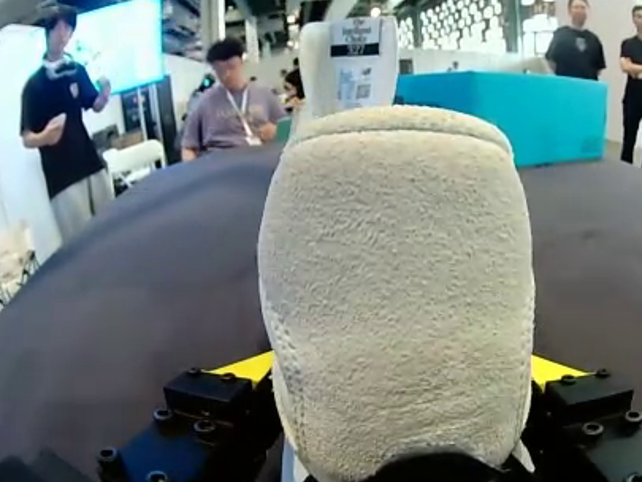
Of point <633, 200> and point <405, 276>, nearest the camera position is point <405, 276>.
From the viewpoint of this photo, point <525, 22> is 389.8 cm away.
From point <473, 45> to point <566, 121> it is 622.5 cm.
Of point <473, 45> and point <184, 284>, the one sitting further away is point <473, 45>.
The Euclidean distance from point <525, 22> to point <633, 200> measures 588.1 cm.
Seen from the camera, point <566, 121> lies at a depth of 38.1 cm.
